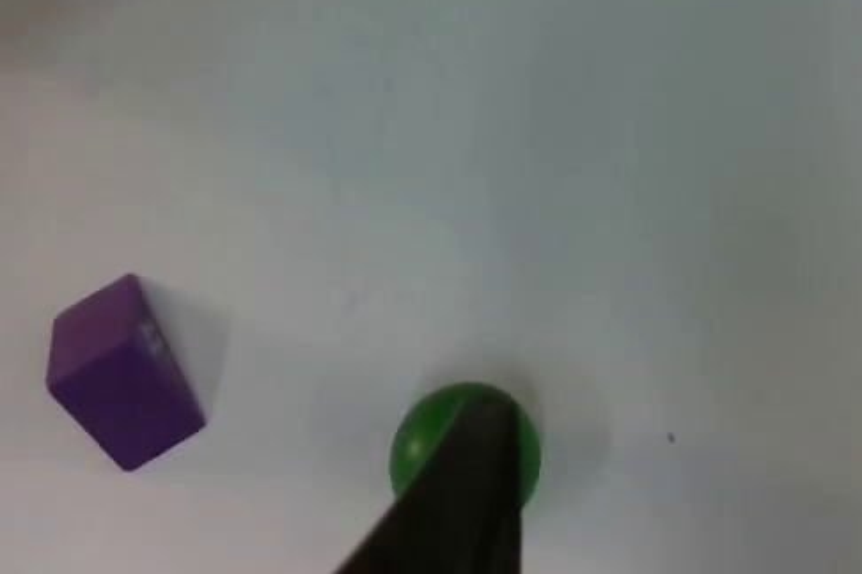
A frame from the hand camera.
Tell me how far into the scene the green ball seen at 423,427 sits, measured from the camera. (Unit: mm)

Maybe 312mm.

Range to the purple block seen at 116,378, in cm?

It's roughly 32.9cm from the lens.

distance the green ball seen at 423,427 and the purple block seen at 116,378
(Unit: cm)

roughly 9.7cm

